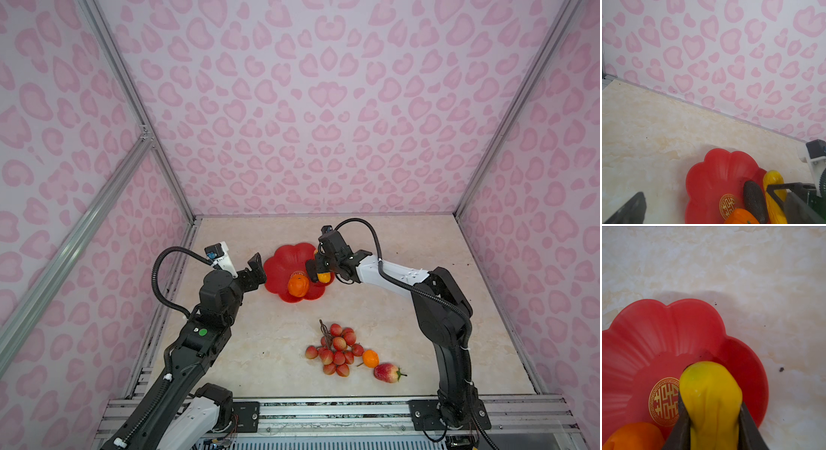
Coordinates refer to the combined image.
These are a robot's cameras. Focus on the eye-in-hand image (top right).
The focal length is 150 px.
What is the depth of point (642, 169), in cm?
35.2
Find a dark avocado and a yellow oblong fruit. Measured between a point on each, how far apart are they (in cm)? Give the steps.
Dark avocado: pixel (755, 202), depth ≈ 34.5 cm
Yellow oblong fruit: pixel (773, 177), depth ≈ 36.5 cm
Difference in the image plane ≈ 6.7 cm
Depth difference = 36.5 − 34.5 = 2.0 cm
Straight-line distance = √(difference in the image plane² + depth difference²) = √(6.7² + 2.0²) = 7.0 cm
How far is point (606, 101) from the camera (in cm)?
44.7
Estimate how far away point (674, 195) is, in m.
0.338
